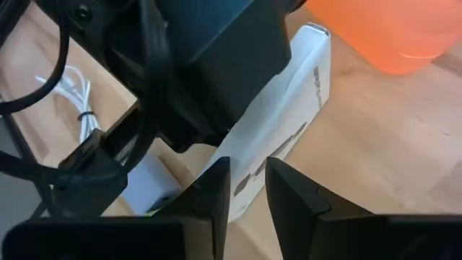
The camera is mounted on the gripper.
The fingertips will meet the orange bin at (401, 32) after a gripper-frame move of 112mm right, 63mm up and 86mm forward.
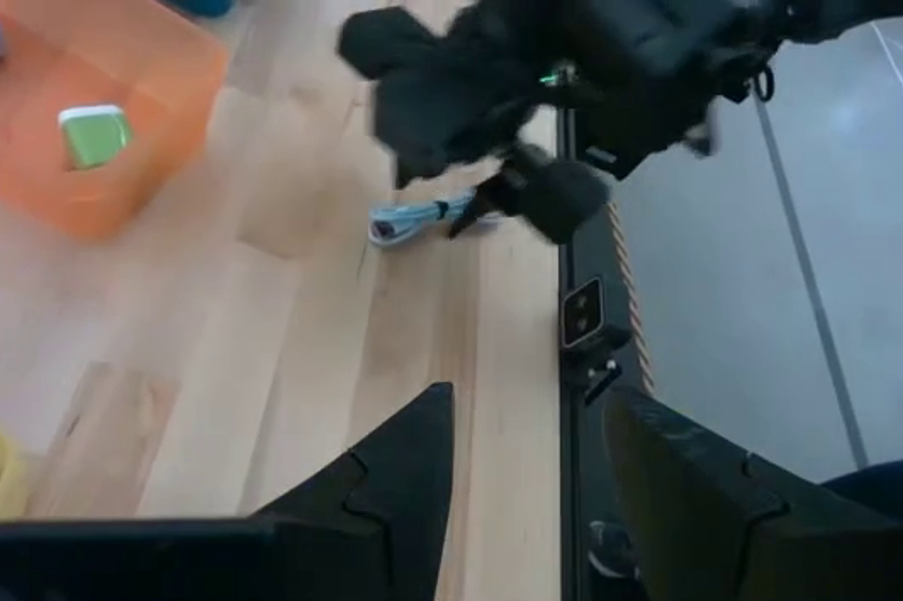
The fingertips will meet the orange bin at (100, 51) after a gripper-frame move of 255mm left, 93mm up and 286mm forward.
